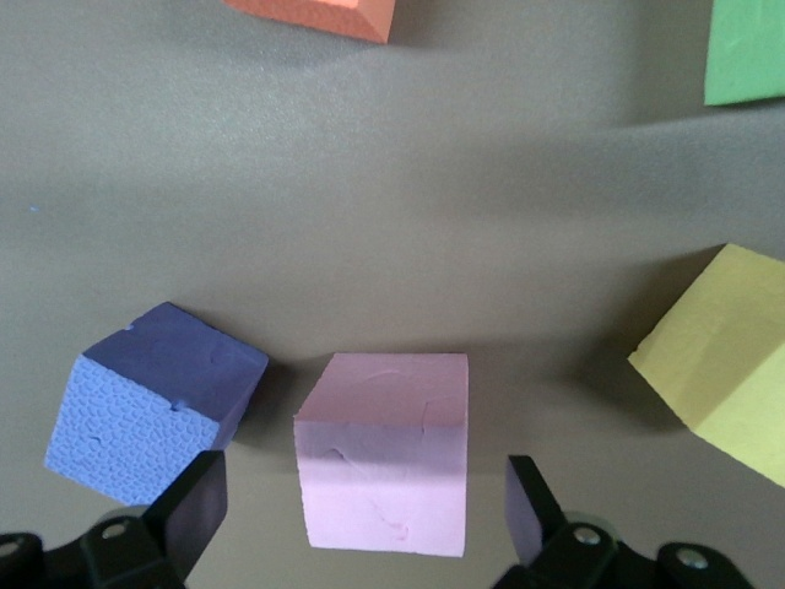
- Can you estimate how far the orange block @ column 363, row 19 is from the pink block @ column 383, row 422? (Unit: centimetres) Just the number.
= 13.3
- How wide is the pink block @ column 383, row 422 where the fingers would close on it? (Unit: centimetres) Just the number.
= 6.2
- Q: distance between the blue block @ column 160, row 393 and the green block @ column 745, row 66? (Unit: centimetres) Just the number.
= 23.4
